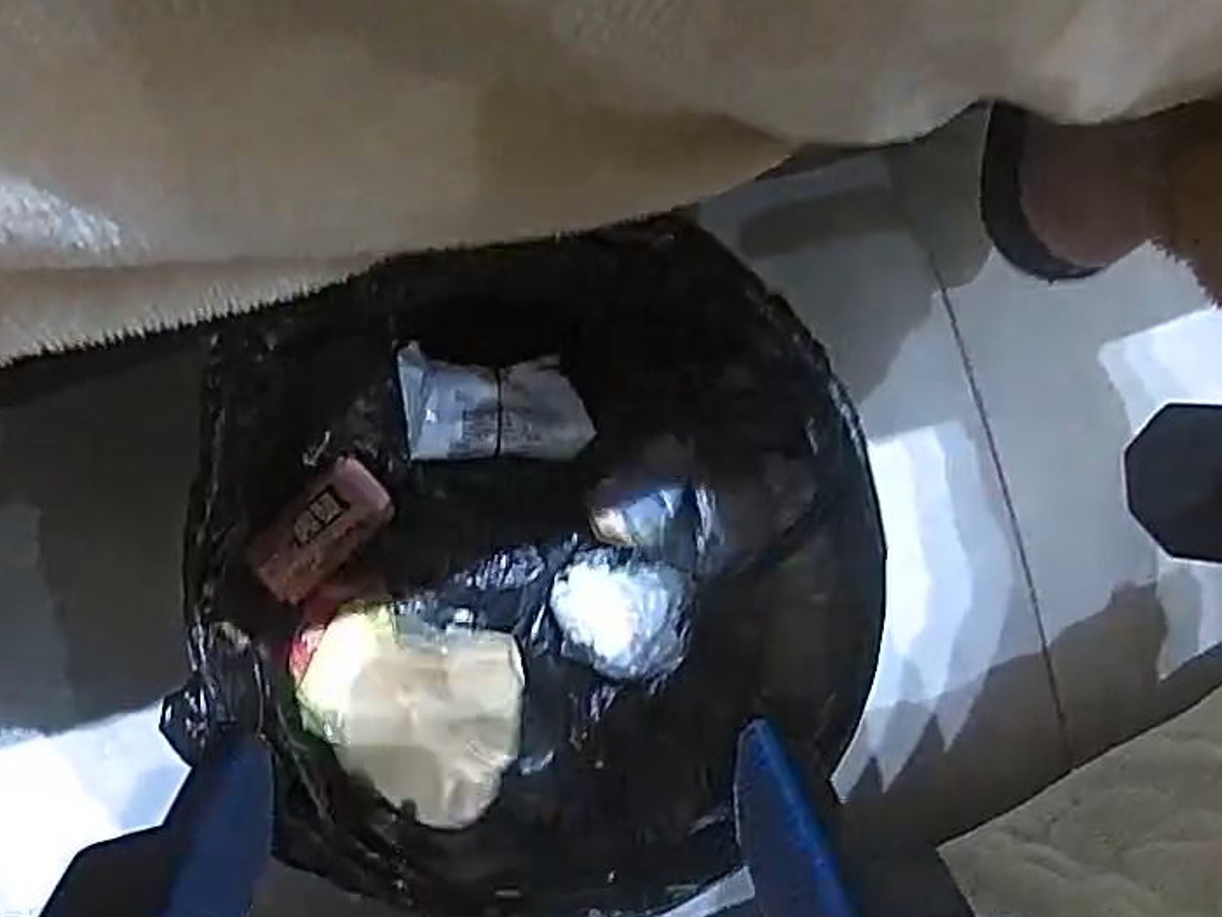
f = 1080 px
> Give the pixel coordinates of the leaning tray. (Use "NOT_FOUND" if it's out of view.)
NOT_FOUND
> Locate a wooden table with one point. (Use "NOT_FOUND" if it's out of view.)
NOT_FOUND
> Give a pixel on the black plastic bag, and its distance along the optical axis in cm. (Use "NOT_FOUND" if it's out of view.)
(532, 593), 46.6 centimetres
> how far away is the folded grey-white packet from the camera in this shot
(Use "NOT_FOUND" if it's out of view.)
45.9 centimetres.
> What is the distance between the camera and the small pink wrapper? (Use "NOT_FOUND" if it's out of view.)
43.8 centimetres.
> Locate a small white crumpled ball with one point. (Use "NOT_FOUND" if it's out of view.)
(619, 619)
